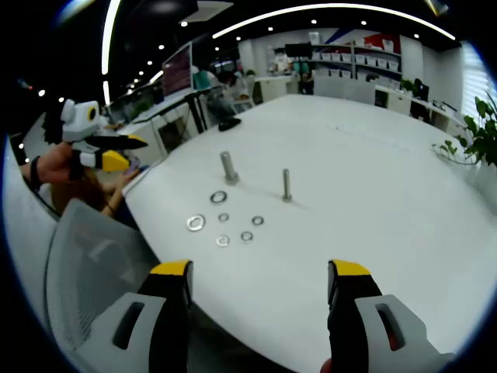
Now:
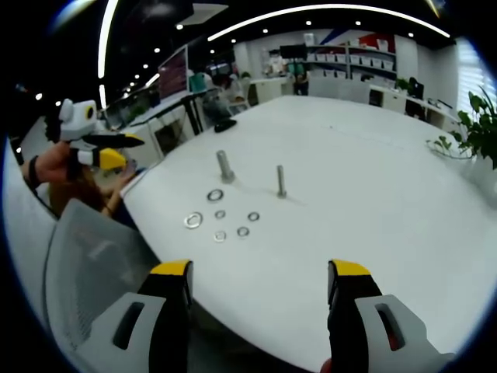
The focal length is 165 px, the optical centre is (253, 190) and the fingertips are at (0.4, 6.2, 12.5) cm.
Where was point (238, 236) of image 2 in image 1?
[242, 241]
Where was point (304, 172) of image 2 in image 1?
[310, 175]
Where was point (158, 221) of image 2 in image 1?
[159, 222]
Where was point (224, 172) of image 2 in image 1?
[228, 173]
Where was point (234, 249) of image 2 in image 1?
[237, 253]
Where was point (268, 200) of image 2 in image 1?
[272, 203]
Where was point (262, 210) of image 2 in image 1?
[266, 214]
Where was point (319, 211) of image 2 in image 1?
[324, 216]
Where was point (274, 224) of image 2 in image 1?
[278, 228]
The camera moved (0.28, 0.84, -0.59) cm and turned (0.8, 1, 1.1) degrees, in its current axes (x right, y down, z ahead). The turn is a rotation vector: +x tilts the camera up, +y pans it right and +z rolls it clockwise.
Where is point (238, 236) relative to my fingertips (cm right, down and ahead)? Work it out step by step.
Same point in image 1: (242, 241)
Lens distortion: small
Without the rotation = (242, 241) rotated by (-0.8, -1, -1.1) degrees = (240, 244)
Shift in y = 244 - 236 = 8 px, too small to triangulate
Estimated depth: about 24.0 cm
Right of the camera: about -2.3 cm
Down from the camera: about 6.9 cm
Offset = (right, down, depth) - fingertips = (-2.3, 6.9, 24.0) - (0.4, 6.2, 12.5) = (-2.7, 0.7, 11.5) cm
Would closing now pinch that exact spot? no
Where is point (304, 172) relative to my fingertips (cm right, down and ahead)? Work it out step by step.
Same point in image 1: (310, 175)
Lens distortion: small
Without the rotation = (310, 175) rotated by (-0.8, -1, -1.1) degrees = (306, 176)
Shift in y = 176 - 172 = 4 px, too small to triangulate
Estimated depth: about 32.9 cm
Right of the camera: about 10.5 cm
Down from the camera: about -3.6 cm
Offset = (right, down, depth) - fingertips = (10.5, -3.6, 32.9) - (0.4, 6.2, 12.5) = (10.1, -9.8, 20.4) cm
Would closing now pinch that exact spot? no
